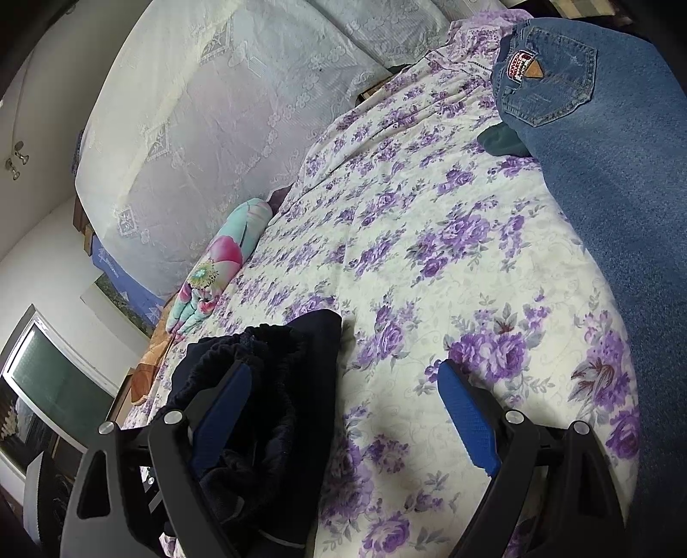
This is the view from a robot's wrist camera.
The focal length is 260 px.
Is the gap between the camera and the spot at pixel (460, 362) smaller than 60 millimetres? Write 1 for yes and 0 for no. 0
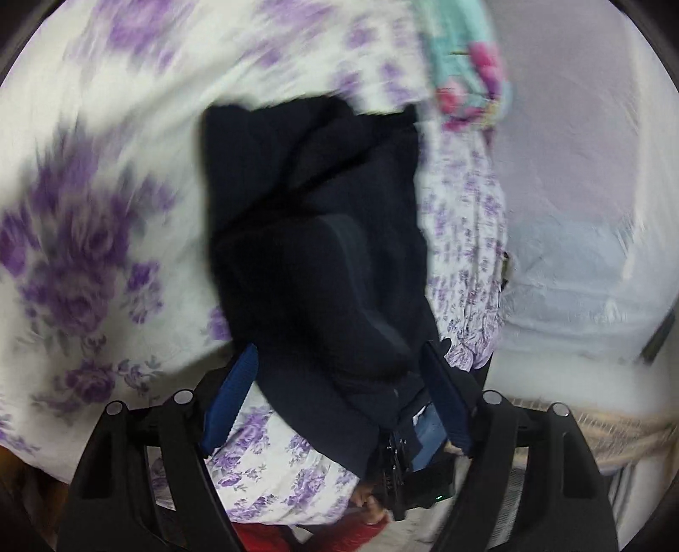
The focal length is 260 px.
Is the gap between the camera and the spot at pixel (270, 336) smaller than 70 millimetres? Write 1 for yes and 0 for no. 0
